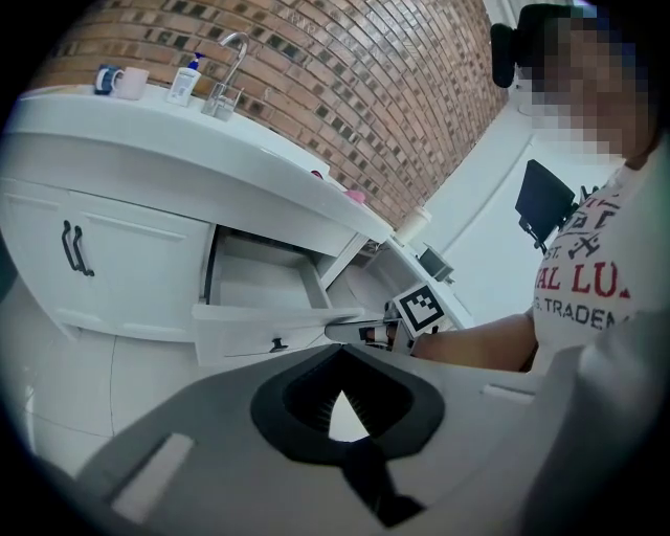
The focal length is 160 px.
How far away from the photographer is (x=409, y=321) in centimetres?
20.0

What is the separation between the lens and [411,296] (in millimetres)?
217

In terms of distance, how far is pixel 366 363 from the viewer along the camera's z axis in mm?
74

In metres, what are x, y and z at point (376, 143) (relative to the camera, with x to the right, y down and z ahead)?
(0.222, -0.731, 0.799)

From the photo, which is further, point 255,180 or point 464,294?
point 464,294

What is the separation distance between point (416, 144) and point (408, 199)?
451mm

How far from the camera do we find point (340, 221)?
29.9cm

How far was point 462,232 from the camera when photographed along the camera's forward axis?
3.609ft

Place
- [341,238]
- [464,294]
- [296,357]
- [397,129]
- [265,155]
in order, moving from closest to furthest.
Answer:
[296,357] < [265,155] < [341,238] < [397,129] < [464,294]

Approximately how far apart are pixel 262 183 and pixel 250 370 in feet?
0.708

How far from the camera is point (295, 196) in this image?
0.739 ft

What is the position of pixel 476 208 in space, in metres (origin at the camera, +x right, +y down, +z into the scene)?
(1.156, -0.477, 1.038)

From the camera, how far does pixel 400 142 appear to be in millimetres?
840

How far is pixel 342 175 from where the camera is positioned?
87.8cm

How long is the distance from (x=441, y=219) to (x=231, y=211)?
4.984ft

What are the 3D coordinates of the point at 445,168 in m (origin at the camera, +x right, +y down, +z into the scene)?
(0.963, -0.887, 1.141)

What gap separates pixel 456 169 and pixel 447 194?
317 mm

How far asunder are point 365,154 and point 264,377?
107.2 centimetres

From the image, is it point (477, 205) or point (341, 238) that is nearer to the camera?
point (341, 238)

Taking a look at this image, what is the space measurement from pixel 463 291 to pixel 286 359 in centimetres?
136.5

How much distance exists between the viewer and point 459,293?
1038mm

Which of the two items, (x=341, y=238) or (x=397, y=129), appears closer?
(x=341, y=238)

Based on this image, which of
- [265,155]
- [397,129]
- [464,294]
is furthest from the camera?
[464,294]
